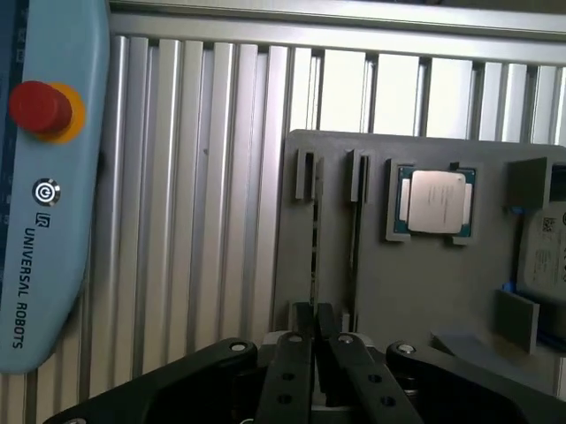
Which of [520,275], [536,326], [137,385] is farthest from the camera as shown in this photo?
[520,275]

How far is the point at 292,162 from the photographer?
252 mm

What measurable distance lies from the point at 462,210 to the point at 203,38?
0.728 ft

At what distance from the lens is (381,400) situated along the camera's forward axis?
75 mm

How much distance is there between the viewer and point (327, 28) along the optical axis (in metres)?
0.255

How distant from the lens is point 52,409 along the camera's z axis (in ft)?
0.853

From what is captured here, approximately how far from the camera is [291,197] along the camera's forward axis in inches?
9.99

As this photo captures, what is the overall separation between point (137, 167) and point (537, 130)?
299mm

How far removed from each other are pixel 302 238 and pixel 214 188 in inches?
2.95

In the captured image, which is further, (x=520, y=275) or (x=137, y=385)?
(x=520, y=275)

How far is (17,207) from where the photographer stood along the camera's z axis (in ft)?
0.712

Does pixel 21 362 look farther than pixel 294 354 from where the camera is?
Yes

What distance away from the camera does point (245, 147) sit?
10.15 inches

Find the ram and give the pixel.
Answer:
(314,256)

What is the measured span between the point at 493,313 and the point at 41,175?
0.323 m

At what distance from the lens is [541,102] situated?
25.7cm

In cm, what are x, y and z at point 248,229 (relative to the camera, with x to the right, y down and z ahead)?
(-2.5, 1.0, 26.0)

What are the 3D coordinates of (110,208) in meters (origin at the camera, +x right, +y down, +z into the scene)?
(-0.128, -0.006, 0.258)
